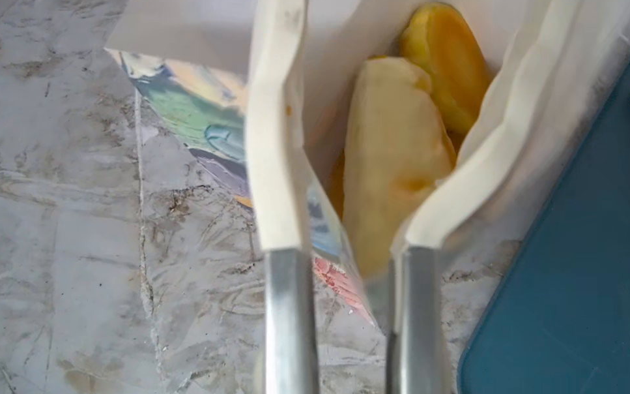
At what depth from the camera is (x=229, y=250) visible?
397mm

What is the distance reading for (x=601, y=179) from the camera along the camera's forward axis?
34.6 centimetres

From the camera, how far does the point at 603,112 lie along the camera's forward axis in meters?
0.361

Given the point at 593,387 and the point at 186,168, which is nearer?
the point at 593,387

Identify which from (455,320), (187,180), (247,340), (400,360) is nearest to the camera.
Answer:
(400,360)

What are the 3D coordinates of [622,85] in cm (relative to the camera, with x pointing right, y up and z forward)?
(28.0, 9.5, 36.5)

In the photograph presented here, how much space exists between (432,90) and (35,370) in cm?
38.4

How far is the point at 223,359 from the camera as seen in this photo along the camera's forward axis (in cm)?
37.1

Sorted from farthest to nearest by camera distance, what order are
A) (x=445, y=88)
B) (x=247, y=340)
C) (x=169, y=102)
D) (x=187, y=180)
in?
(x=187, y=180) → (x=247, y=340) → (x=445, y=88) → (x=169, y=102)

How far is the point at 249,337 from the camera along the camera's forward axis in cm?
37.2

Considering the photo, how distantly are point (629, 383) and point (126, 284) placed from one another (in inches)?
15.89

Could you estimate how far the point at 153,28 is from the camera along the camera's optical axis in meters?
0.154

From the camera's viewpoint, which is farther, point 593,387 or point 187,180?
point 187,180

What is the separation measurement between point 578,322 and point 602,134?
0.503ft

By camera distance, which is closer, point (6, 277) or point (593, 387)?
point (593, 387)

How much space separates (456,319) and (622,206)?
0.532 ft

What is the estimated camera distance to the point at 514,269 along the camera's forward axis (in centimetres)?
34.1

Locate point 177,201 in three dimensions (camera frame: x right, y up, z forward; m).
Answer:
(-0.124, -0.002, 0.421)

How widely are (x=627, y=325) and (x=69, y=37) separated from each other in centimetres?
59.8

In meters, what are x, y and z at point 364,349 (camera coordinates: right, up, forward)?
(0.041, -0.111, 0.351)

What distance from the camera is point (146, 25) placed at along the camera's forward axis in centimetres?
15.1

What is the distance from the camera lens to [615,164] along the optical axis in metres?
0.347

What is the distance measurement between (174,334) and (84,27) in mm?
339
